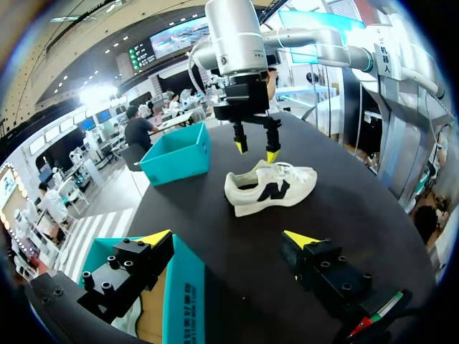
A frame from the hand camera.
Give three numbers, x, y, z, in centimeters: the position of the shoe relative to the camera, with axes x right, y down, z forward. (14.8, 2.4, 39.2)
